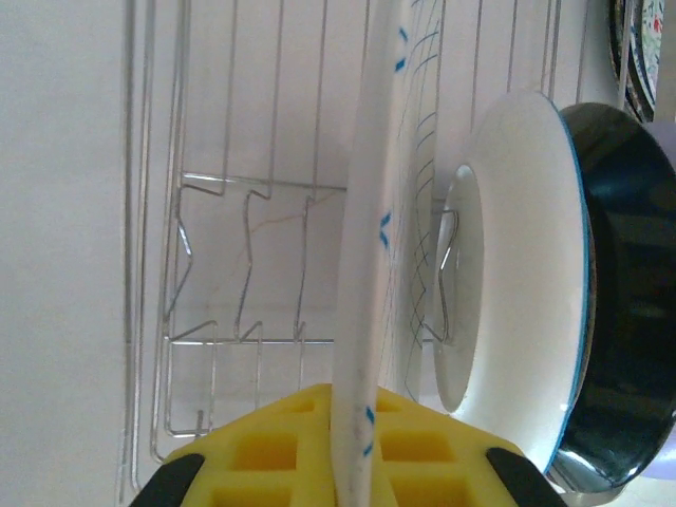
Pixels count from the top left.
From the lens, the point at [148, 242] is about 281 mm away.
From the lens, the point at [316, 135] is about 292 mm away.
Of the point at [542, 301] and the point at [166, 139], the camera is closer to the point at [542, 301].
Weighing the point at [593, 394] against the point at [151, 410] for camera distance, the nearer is the point at [593, 394].
